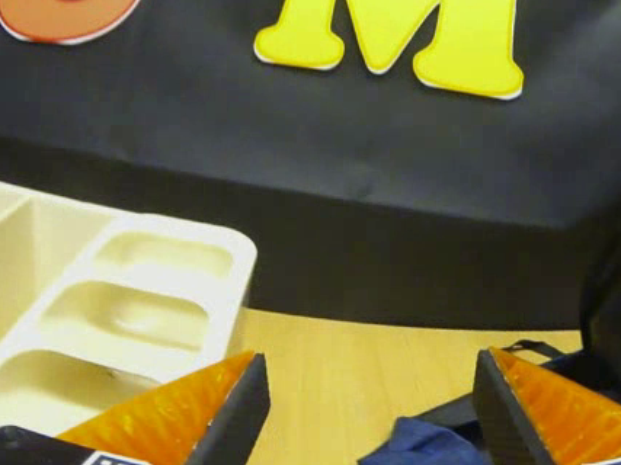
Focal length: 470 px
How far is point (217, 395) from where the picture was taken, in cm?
12.3 centimetres
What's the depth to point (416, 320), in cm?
58.7 centimetres
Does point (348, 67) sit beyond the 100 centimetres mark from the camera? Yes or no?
no
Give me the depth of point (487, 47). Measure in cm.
49.7 centimetres
